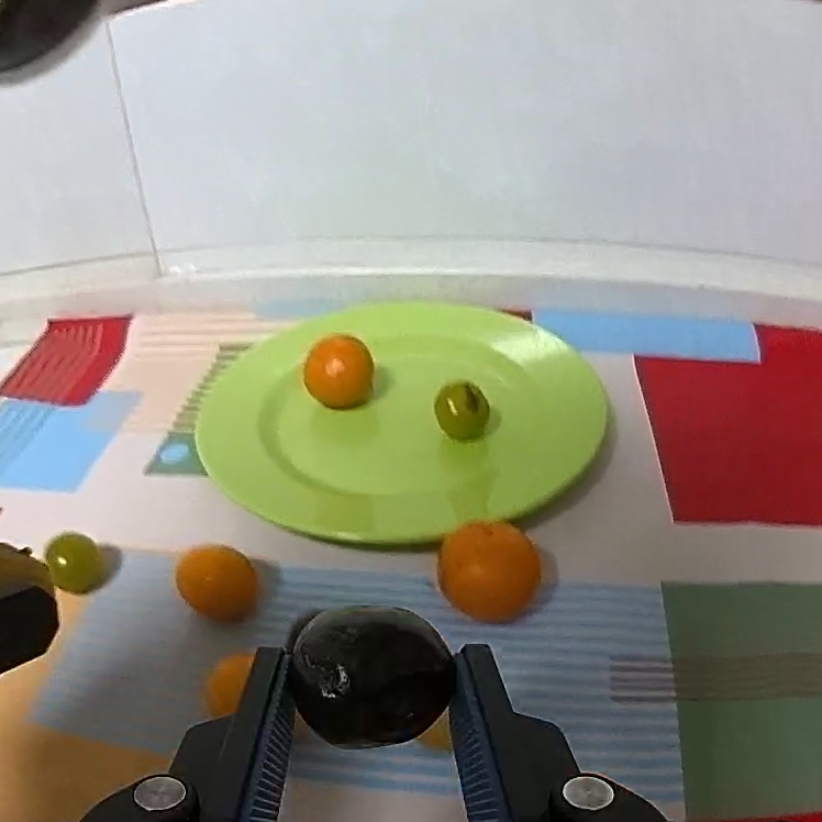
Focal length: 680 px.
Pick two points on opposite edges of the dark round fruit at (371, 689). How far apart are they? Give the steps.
Physical size ≈ 2.5 cm
Edge pixels: (371, 607), (371, 746)
Apparent size = 746 - 607 = 139 px
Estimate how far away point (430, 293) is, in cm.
44.4
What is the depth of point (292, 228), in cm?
44.5
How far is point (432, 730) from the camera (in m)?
0.213
